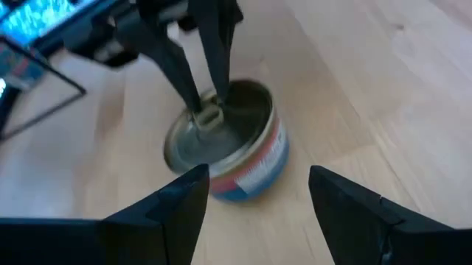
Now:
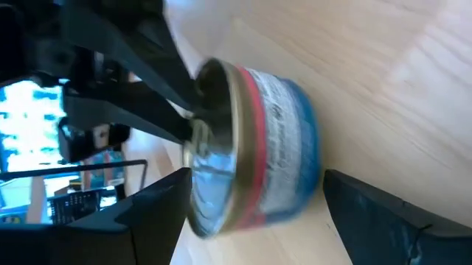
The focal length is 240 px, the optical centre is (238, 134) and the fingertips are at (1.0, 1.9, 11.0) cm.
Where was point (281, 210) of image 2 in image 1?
[244, 190]
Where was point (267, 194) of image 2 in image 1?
[248, 174]
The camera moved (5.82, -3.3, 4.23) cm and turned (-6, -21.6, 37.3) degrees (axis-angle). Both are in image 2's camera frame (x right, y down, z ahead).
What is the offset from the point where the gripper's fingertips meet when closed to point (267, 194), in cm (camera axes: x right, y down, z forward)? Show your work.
Match in image 1: (248, 174)
Lens distortion: small
With the camera's turn undone = (248, 174) rotated by (6, 21.6, -37.3) degrees = (355, 107)
Shift in x = 355 − 267 = 88 px
Pixels from centre = 355 − 238 = 117 px
Depth = (focal length × move right − pixels from centre × move ahead) ÷ shift = (240 × 5.82 − 117 × 4.23) ÷ 88 = (1396.8 − 494.91) ÷ 88 = 901.89 ÷ 88 = 10.2 cm
Right of the camera = (x − centre x) × depth ÷ focal length = (267 − 238) × 10.2 ÷ 240 = 1.2 cm
Down from the camera = (y − centre y) × depth ÷ focal length = (194 − 134) × 10.2 ÷ 240 = 2.5 cm
From the fingertips = (right, down, depth) − fingertips = (1.2, 2.5, 10.2) − (1.0, 1.9, 11.0) = (0.2, 0.6, -0.8) cm
Between the fingers? yes
